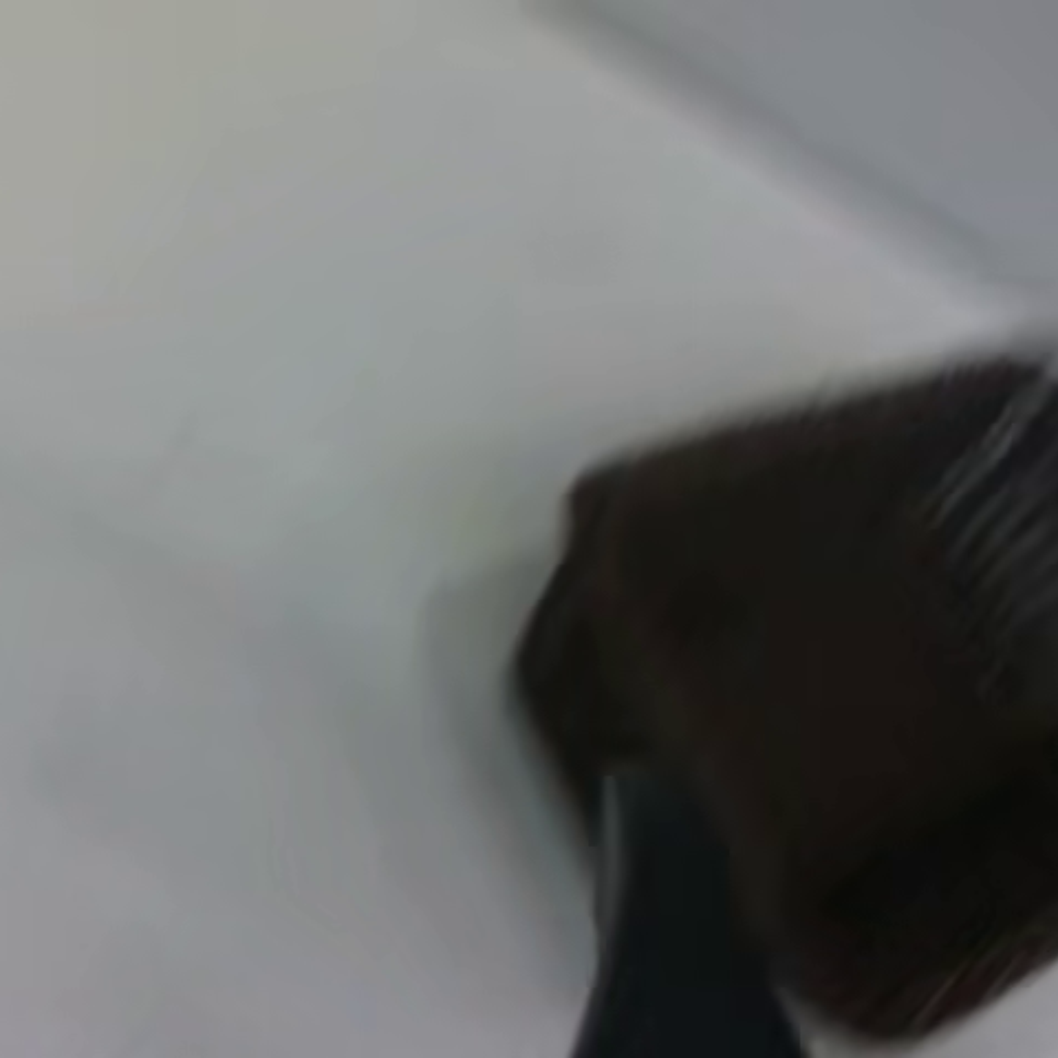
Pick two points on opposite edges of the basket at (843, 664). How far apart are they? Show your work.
Actual span ≈ 20.5 cm
Edge pixels: (797, 406), (797, 995)
Span in the image = 995 − 406 = 589 px
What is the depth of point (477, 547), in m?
0.550
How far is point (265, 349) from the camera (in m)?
0.559
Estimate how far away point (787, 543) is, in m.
0.559
